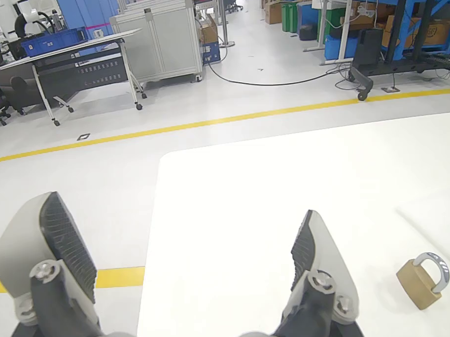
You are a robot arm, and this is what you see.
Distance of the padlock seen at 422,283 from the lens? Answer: 23.4 centimeters
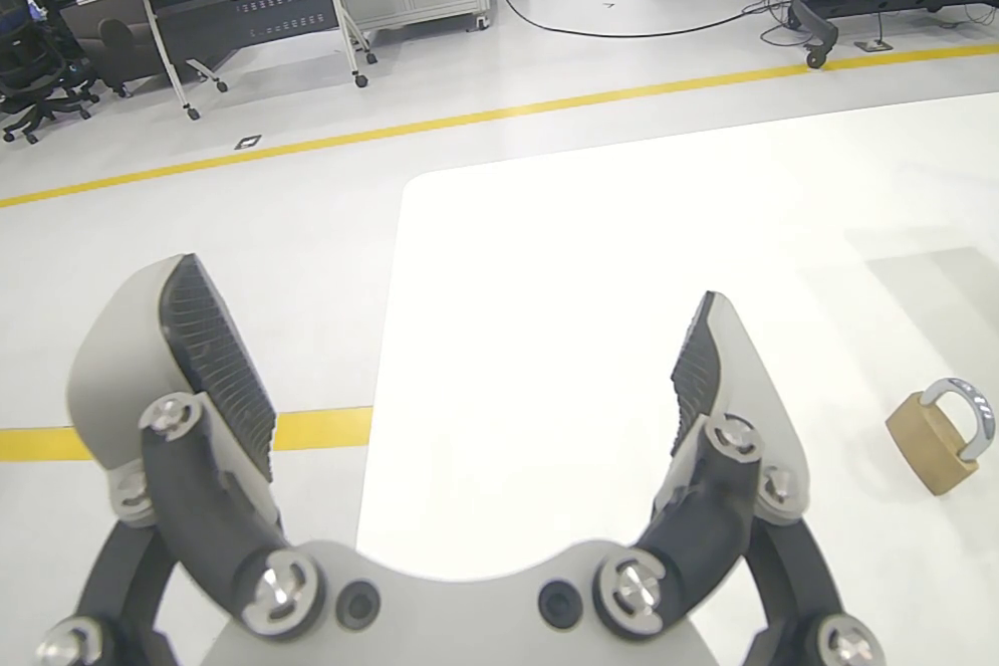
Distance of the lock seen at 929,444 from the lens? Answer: 23.9 centimeters
